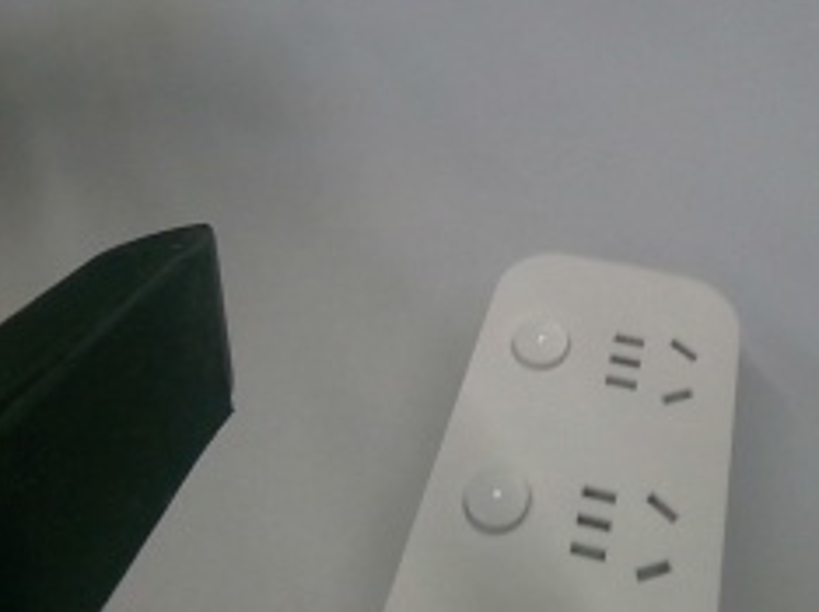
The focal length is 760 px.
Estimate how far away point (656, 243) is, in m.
0.27
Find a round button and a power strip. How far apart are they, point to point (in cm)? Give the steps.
Round button: at (495, 491), depth ≈ 17.2 cm
Power strip: at (568, 526), depth ≈ 16.8 cm
Offset across the image ≈ 1.8 cm
Depth offset = 17.2 - 16.8 = 0.4 cm
Total distance = sqrt(offset across the image^2 + depth offset^2) = sqrt(1.8^2 + 0.4^2) = 1.8 cm
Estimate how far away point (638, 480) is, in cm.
17.5
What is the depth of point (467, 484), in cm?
17.5
